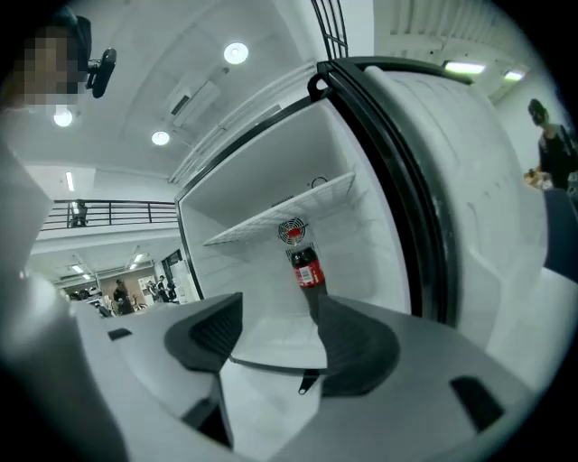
(1) How far does point x=212, y=343 lie from the point of view of this shot?
Solution: Approximately 0.06 m.
(2) Quick one: depth of point x=180, y=133?
Solution: Approximately 3.25 m.
(3) What is the Euclidean distance between point x=166, y=254 and point x=180, y=133?
Solution: Approximately 4.94 m.
(4) Please tell me the depth of point x=174, y=244 as seen from the camera.
Solution: Approximately 4.85 m.
(5) Tell me how far into the scene point x=185, y=152 sits, measured from the camera.
Solution: Approximately 4.17 m.
(6) what is distance of point x=298, y=353 to the camera
Solution: Approximately 0.23 m.
